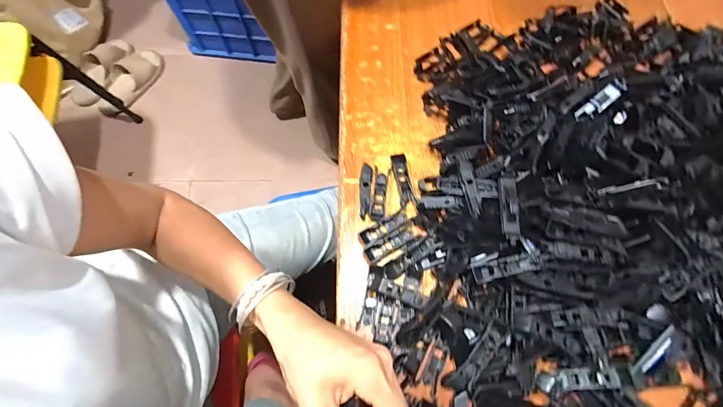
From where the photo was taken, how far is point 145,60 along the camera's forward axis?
1.161m

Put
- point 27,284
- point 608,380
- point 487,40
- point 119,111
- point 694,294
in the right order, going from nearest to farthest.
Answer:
1. point 27,284
2. point 608,380
3. point 694,294
4. point 487,40
5. point 119,111

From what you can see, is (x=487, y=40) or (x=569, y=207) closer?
(x=569, y=207)

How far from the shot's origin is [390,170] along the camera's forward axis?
1.410 ft

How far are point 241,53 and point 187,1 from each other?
210 mm

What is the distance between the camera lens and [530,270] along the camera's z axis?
1.126 ft

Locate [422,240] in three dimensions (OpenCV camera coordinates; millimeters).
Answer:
(67, 40, 381)

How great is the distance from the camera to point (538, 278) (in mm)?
335

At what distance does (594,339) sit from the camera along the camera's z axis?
31.9 centimetres

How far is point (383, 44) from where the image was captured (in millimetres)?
511

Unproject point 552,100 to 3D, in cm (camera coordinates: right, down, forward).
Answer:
(23.6, -12.7, 42.7)

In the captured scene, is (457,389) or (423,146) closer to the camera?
(457,389)

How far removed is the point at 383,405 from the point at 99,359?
16.4 centimetres

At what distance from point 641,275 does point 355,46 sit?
442 mm

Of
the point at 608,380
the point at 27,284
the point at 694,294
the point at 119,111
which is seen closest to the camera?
the point at 27,284

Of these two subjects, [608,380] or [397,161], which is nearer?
[608,380]

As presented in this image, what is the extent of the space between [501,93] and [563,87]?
2.90 inches

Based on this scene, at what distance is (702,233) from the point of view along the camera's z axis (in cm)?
33.0

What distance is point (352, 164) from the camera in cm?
44.4

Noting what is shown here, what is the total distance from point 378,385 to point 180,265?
212 millimetres

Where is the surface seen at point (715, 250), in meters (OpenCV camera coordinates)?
(0.330, 0.043, 0.323)

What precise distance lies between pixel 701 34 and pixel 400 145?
1.528 ft

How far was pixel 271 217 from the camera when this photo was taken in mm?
550
